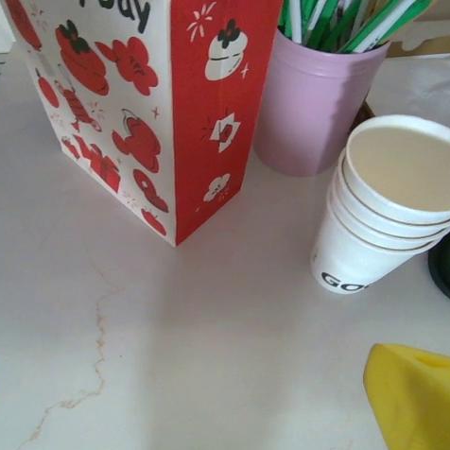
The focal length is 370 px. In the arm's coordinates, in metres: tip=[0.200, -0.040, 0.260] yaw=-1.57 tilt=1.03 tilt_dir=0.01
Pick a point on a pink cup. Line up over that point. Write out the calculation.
Pink cup: pixel (315, 92)
Where the gripper would land: (186, 438)
Gap right in the picture ~ 0.130 m
Gap up in the picture ~ 0.272 m
Picture right, in the arm's axes = (cos(yaw), sin(yaw)) = (cos(-1.57), sin(-1.57)) = (0.001, -1.000)
Picture up, in the arm's axes = (-sin(yaw), cos(yaw)) = (1.000, 0.001)
Move = gap right * picture right + gap up * picture up = 0.130 * (0.001, -1.000) + 0.272 * (1.000, 0.001) = (0.272, -0.130) m
Target = tip + move = (0.200, -0.040) + (0.272, -0.130) = (0.472, -0.170) m
Distance to move = sqrt(0.272**2 + (-0.130)**2) = 0.301 m
Lined up before moving (within 0.02 m)? 0.301 >= 0.02, so no
